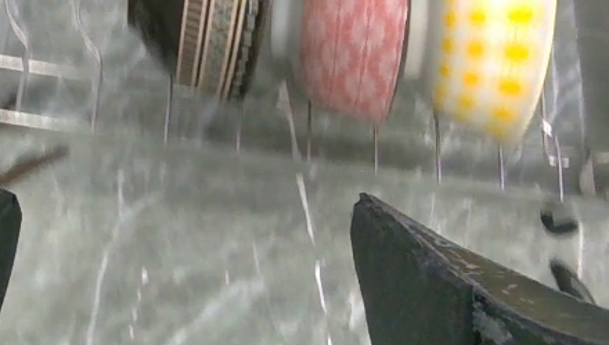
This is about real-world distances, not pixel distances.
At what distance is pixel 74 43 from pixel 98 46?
1.5 centimetres

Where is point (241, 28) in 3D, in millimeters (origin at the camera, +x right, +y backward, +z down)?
(-27, -248, -61)

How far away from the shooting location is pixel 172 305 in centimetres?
32.9

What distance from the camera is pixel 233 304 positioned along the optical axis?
340 millimetres

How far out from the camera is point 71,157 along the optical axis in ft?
1.08

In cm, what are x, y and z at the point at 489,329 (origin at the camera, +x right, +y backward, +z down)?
(2.3, -8.3, 2.0)

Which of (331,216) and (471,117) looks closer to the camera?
(471,117)

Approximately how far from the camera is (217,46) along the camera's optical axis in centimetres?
25.3

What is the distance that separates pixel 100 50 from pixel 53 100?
0.140 ft

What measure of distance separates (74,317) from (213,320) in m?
0.08

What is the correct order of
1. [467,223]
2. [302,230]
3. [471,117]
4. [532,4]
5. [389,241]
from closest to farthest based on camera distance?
[389,241] < [532,4] < [471,117] < [302,230] < [467,223]

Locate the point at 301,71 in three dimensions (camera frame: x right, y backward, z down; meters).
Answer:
(-0.003, -0.291, -0.049)

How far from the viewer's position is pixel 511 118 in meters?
0.30

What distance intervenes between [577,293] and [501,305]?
34.5 centimetres

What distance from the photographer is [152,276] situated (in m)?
0.33

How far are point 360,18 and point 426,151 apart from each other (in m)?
0.17

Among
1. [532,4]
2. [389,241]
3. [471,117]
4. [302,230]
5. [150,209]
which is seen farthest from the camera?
[302,230]

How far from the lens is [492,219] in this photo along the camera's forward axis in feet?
1.34

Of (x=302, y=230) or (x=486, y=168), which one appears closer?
(x=302, y=230)

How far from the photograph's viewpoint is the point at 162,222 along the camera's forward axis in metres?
0.34

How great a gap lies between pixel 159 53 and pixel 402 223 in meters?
0.18

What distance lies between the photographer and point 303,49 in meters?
0.28

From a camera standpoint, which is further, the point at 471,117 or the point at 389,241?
the point at 471,117
